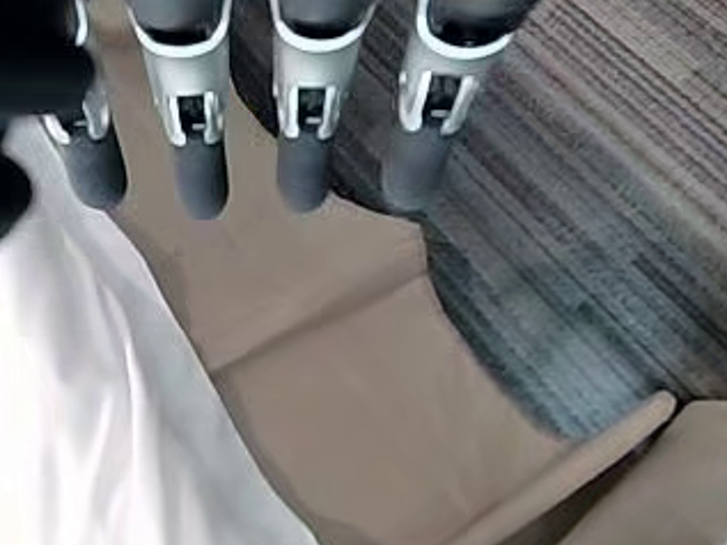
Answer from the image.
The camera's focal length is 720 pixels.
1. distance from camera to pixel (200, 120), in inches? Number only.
5.8
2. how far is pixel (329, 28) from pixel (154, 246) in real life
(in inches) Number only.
14.3
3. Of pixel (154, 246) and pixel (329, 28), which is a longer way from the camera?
pixel (154, 246)
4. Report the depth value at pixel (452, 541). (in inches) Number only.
17.5
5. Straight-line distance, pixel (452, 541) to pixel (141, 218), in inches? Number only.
11.2
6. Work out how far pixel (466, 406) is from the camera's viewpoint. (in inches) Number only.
20.5
